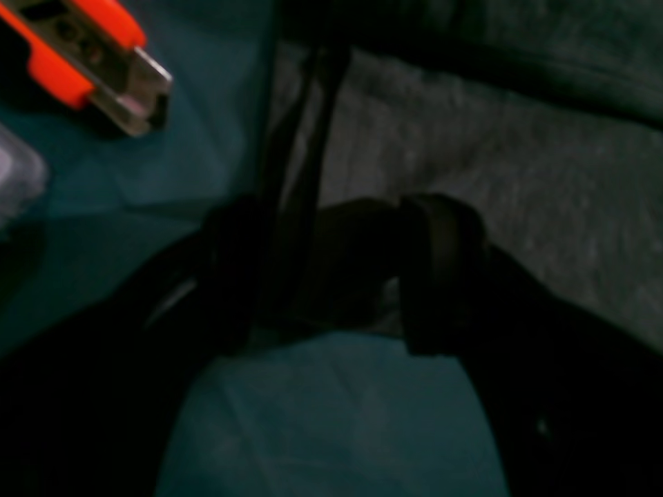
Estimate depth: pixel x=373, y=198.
112 mm
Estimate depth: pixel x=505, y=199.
119 mm
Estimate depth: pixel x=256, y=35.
104 mm
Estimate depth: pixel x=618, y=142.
122 mm
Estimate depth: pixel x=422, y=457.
127 mm
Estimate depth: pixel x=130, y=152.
104 mm
